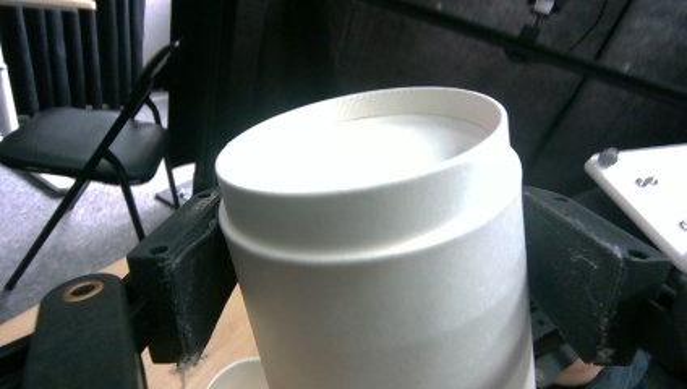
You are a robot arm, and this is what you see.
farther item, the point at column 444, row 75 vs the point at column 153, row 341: The point at column 444, row 75
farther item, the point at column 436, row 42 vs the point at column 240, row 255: The point at column 436, row 42
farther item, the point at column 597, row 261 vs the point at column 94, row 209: The point at column 94, row 209
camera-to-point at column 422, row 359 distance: 2.7 inches
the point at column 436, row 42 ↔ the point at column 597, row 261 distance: 46.6 inches
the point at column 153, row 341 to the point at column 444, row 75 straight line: 47.7 inches
